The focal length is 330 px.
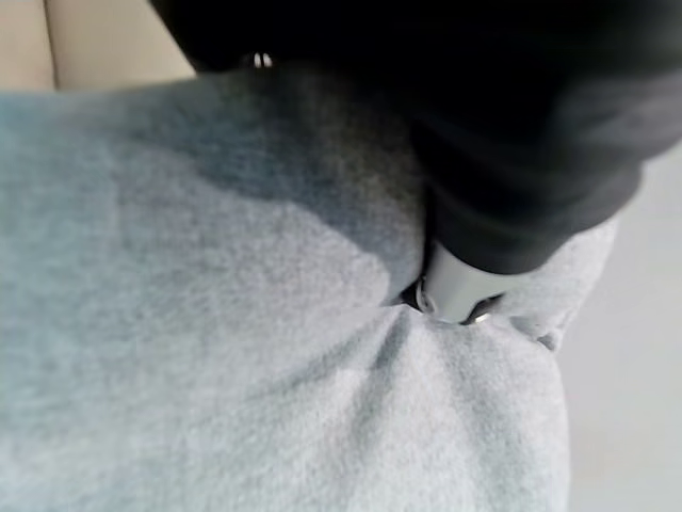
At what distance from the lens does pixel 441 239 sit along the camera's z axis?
7.9cm

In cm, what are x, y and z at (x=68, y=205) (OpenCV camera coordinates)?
(-5.2, -1.3, 6.3)

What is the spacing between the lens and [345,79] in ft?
0.236

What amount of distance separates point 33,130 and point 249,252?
45mm

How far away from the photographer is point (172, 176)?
2.71 inches

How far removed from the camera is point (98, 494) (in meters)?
0.065

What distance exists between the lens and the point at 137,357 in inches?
2.61

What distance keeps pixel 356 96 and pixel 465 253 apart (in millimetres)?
43

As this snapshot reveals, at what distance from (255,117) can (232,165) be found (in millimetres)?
11

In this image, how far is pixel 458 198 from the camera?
65 millimetres

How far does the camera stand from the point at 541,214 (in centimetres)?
6.2

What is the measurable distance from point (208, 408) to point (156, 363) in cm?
1.6

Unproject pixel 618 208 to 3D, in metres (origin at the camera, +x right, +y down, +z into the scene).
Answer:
(0.054, -0.013, 0.067)

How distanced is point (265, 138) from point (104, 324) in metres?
0.049

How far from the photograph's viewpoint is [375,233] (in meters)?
0.081

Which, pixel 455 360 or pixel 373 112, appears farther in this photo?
pixel 455 360

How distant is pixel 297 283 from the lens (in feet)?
0.250

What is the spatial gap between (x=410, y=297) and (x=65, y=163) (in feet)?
0.268

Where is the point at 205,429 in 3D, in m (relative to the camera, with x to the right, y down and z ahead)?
(-0.033, 0.035, 0.077)

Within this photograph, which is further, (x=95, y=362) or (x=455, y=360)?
(x=455, y=360)

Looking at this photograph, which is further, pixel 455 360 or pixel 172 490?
pixel 455 360
